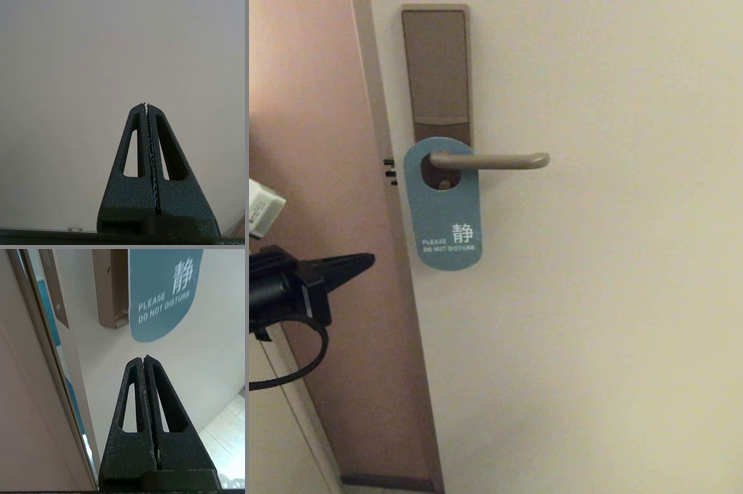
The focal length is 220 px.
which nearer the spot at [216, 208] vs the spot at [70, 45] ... The spot at [70, 45].
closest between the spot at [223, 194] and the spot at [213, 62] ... The spot at [213, 62].
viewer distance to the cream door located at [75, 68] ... 45.1 centimeters.
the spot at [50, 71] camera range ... 46.0 centimeters.
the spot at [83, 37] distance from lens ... 41.4 centimeters.
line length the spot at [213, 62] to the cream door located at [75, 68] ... 27.3 centimeters.
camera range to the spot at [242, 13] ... 37.5 centimeters.
